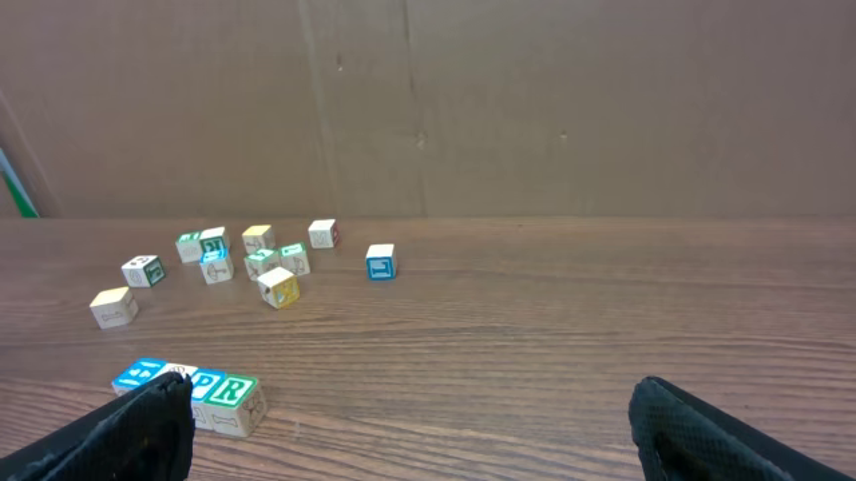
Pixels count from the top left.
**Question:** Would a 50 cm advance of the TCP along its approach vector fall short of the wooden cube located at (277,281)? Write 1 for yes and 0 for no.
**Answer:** 0

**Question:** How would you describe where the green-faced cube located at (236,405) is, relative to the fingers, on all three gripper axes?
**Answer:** 13.4 cm left, 16.3 cm down, 15.6 cm forward.

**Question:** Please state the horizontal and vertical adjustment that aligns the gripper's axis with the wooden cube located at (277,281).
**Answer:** 15.8 cm left, 16.1 cm down.

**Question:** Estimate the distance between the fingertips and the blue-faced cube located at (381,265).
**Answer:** Approximately 40.0 cm.

